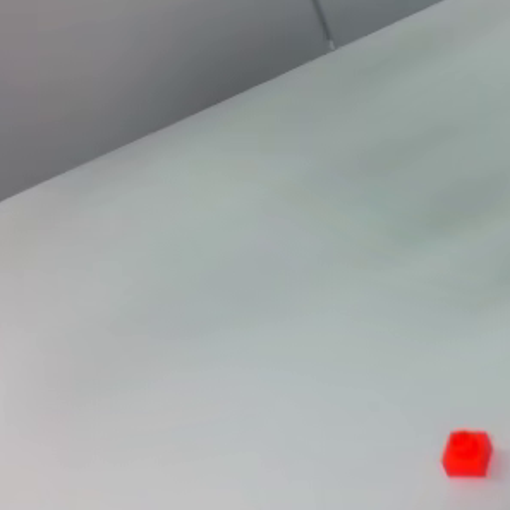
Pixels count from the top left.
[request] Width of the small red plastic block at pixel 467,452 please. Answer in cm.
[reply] It's about 1.8 centimeters across.
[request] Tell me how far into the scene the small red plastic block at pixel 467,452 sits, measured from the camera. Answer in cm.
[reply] Estimated at 39.8 centimeters.
